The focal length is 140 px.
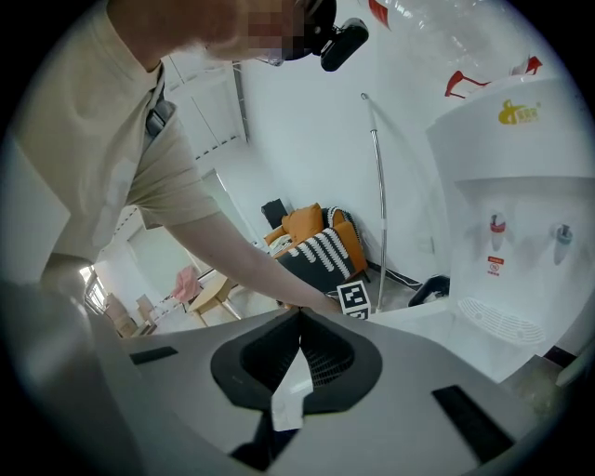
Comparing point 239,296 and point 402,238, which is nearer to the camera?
point 402,238

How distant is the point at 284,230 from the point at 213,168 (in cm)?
238.0

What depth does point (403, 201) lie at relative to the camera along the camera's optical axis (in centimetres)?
53.3

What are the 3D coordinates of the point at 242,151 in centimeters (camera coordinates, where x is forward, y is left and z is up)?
(279.5, 133.3, 203.6)

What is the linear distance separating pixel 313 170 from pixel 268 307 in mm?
1494

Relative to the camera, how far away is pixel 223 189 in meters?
2.98

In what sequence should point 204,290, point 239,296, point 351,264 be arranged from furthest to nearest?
point 239,296, point 204,290, point 351,264

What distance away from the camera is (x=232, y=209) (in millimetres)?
3087

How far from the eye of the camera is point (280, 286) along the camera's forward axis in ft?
0.99

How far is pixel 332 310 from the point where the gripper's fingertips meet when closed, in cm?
27.6

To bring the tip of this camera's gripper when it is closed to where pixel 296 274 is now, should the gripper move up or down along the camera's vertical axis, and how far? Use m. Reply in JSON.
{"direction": "down", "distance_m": 0.159}

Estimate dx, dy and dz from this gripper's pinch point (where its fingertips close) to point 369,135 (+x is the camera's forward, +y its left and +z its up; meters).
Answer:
(0.388, -0.310, 0.508)

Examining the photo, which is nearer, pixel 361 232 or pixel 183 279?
pixel 361 232

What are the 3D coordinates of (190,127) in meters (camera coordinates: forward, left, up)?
(1.632, 1.856, 1.886)

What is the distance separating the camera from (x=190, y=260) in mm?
2993

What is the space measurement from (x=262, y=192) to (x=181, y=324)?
3451 millimetres

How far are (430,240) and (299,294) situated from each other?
614 mm

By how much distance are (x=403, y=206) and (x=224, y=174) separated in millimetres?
3455

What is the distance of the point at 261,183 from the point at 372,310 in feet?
10.00

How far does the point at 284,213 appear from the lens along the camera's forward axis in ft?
8.36

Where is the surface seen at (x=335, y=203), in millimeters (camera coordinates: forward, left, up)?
(1128, -291, 301)

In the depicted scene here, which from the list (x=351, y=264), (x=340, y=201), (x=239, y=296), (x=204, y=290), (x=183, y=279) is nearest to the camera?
(x=351, y=264)

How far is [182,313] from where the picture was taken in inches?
102.29

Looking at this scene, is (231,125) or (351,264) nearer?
(351,264)

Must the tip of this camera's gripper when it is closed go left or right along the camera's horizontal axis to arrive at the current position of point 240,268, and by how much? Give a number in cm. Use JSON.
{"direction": "left", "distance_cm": 11.4}

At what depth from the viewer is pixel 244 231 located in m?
3.21

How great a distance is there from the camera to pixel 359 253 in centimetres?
93.4
